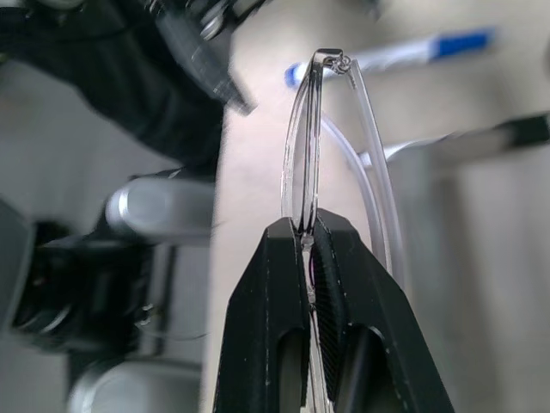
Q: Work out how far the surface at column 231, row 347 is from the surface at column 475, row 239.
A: Around 0.161 m.
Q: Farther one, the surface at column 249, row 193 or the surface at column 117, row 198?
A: The surface at column 117, row 198 is deeper.
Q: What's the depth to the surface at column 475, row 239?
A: Close to 0.174 m.
